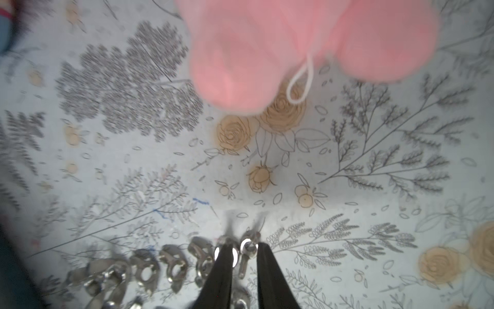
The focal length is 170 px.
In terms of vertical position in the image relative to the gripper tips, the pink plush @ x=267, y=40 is further up.
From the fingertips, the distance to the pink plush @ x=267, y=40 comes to 9.4 centimetres.
